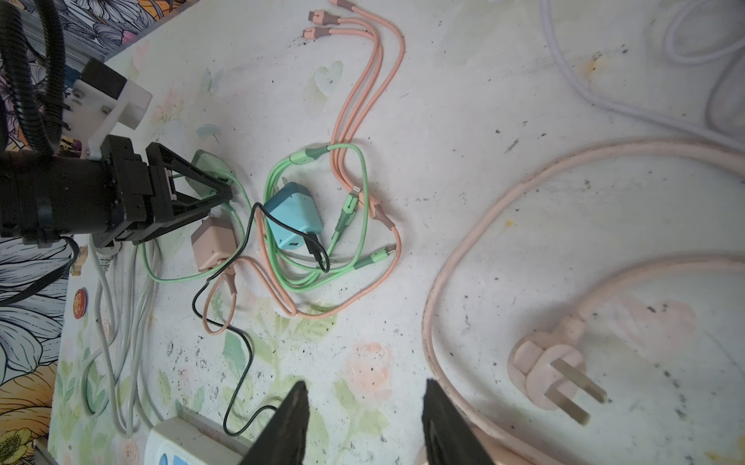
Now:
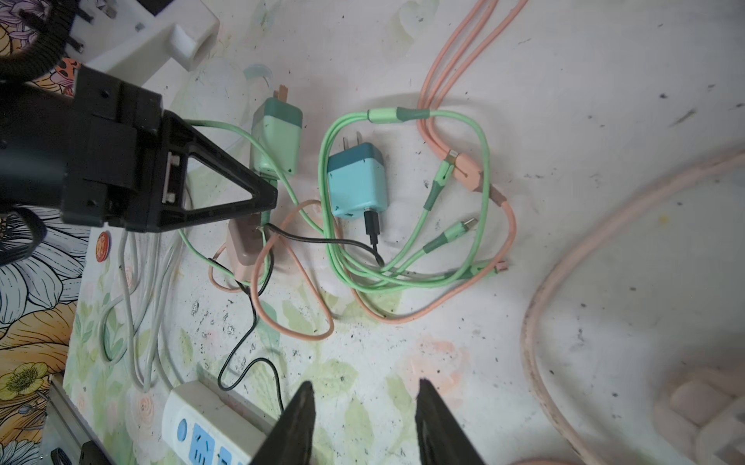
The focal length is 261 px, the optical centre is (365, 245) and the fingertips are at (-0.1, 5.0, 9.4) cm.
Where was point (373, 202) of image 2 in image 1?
[307, 226]
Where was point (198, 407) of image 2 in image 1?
[176, 440]
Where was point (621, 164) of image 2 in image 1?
[478, 184]
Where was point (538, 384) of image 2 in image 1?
[433, 364]
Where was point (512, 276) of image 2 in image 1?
[416, 280]
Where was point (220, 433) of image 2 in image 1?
[198, 459]
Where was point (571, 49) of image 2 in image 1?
[435, 99]
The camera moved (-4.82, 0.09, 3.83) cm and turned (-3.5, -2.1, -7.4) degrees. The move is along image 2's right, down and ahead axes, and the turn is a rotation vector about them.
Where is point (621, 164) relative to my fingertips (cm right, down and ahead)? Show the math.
Same point in image 1: (478, 184)
Lens distortion: small
With the camera's turn undone = (478, 184) rotated by (3.5, 2.1, 7.4) degrees = (500, 182)
Disparity in x = 500 - 621 = -121 px
Pixels from centre = 500 - 365 = 135 px
Depth = (focal length * move right - pixels from centre * move ahead) / disparity = (261 * (-4.82) - 135 * 3.83) / (-121) = (-1258.02 - 517.05) / (-121) = -1775.07 / (-121) = 14.7 cm
Right of the camera ≈ 14.5 cm
Down from the camera ≈ -4.3 cm
From the fingertips = (right, down, depth) - fingertips = (14.5, -4.3, 14.7) - (-0.1, 5.0, 9.4) = (14.6, -9.3, 5.3) cm
Would closing now pinch that exact spot? no
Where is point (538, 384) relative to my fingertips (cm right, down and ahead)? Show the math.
Same point in image 1: (433, 364)
Lens distortion: small
With the camera's turn undone = (433, 364) rotated by (3.5, 2.1, 7.4) degrees = (427, 354)
Disparity in x = 427 - 538 = -111 px
Pixels from centre = 427 - 365 = 62 px
Depth = (focal length * move right - pixels from centre * move ahead) / disparity = (261 * (-4.82) - 62 * 3.83) / (-111) = (-1258.02 - 237.46) / (-111) = -1495.48 / (-111) = 13.5 cm
Right of the camera ≈ 9.0 cm
Down from the camera ≈ 6.7 cm
From the fingertips = (right, down, depth) - fingertips = (9.0, 6.7, 13.5) - (-0.1, 5.0, 9.4) = (9.1, 1.7, 4.1) cm
Would closing now pinch that exact spot? no
